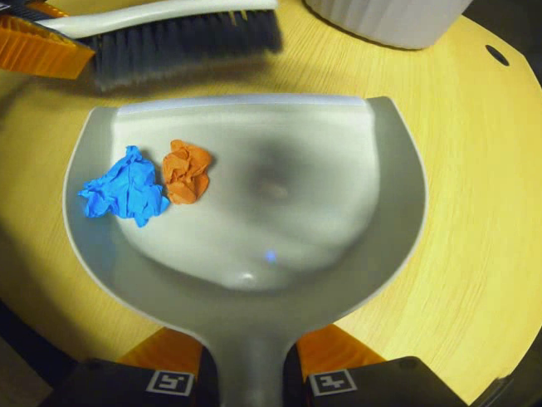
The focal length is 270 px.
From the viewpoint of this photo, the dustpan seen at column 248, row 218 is 0.169 metres away.
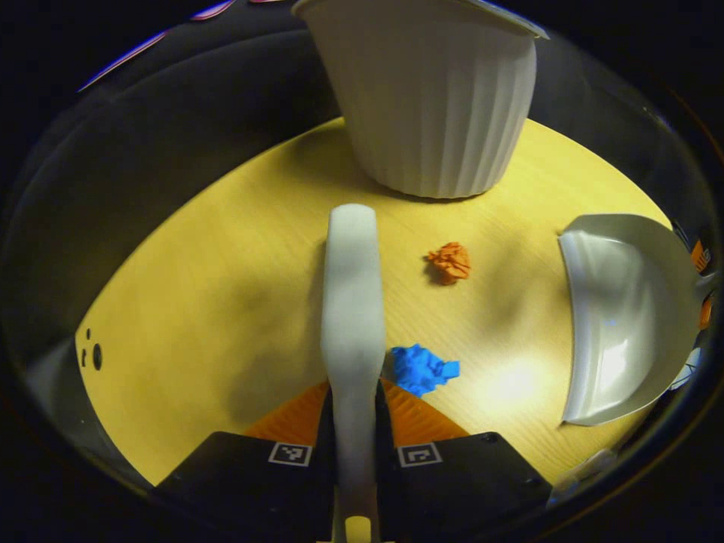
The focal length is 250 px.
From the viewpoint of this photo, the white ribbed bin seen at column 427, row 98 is 0.112 metres away.
